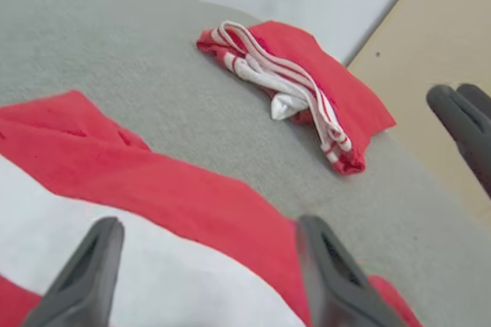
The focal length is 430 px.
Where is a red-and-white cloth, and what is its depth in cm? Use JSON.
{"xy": [271, 54], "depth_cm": 39.9}
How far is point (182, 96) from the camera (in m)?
0.33
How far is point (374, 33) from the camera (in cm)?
135.3
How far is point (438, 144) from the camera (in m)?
1.26
